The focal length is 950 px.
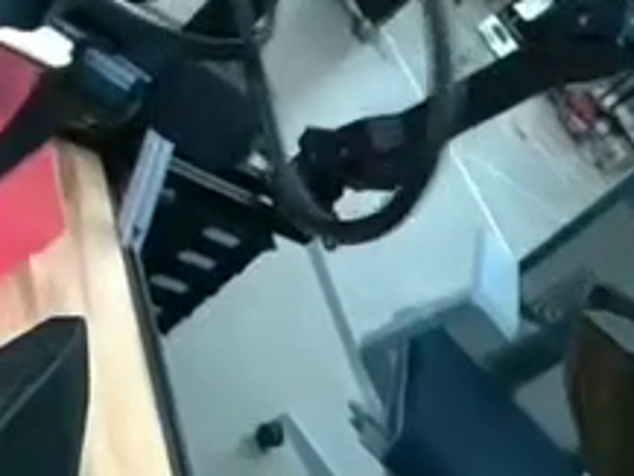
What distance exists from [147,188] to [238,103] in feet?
1.74

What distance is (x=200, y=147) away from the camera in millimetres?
320

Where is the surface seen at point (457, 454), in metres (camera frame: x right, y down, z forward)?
(0.242, 0.379, 1.717)

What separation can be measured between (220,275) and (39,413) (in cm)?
94.5

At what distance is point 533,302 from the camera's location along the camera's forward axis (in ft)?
6.31

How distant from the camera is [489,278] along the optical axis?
5.368ft

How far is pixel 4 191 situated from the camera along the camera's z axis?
2.183ft

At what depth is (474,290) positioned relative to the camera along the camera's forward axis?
1.60 metres

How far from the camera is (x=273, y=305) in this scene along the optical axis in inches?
106.97

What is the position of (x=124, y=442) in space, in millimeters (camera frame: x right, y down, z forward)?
(-134, 140, 649)

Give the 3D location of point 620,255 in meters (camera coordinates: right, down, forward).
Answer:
(0.561, 0.030, 1.814)

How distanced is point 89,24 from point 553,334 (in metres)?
1.77

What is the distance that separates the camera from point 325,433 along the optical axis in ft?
8.12

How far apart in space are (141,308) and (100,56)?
18.63 inches

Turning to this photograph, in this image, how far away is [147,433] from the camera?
2.212ft

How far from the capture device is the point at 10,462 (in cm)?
7.9
